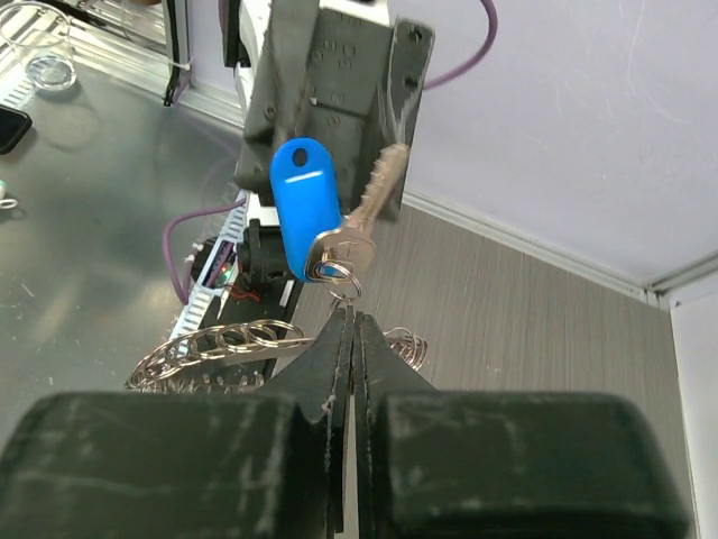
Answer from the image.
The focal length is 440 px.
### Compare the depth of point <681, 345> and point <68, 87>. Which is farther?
Point <681, 345>

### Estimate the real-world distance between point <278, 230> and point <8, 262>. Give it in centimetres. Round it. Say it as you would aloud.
Thirty-five centimetres

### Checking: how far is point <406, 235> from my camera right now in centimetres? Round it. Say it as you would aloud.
Seventy-six centimetres

